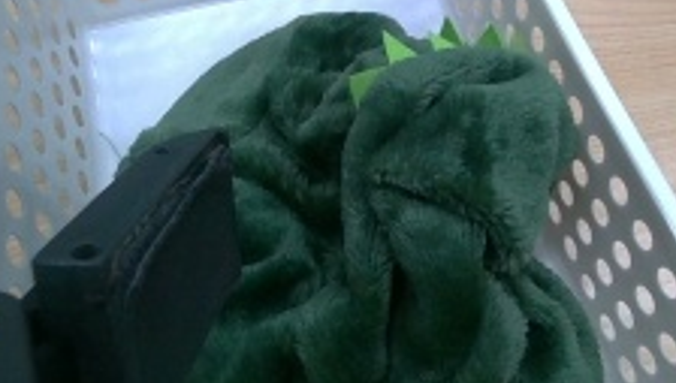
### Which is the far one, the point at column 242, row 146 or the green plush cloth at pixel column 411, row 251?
Farther: the point at column 242, row 146

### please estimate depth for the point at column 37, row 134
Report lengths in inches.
Somewhere near 8.3 in.

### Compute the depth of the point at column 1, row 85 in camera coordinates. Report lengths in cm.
Roughly 19.3 cm from the viewpoint.

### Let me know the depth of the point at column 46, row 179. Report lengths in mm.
That's 209 mm.

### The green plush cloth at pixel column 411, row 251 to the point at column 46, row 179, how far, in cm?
Just about 12.2 cm.

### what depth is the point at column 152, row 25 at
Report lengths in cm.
Looks like 28.2 cm.

